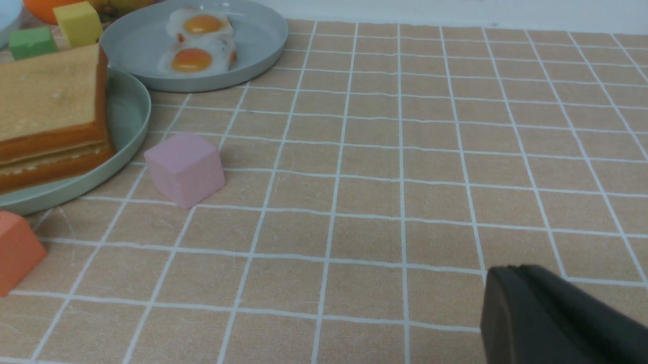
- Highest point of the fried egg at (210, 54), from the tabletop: 2.0cm
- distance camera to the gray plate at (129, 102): 39.9cm
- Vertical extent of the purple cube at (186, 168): 3.5cm
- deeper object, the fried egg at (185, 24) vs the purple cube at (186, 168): the fried egg
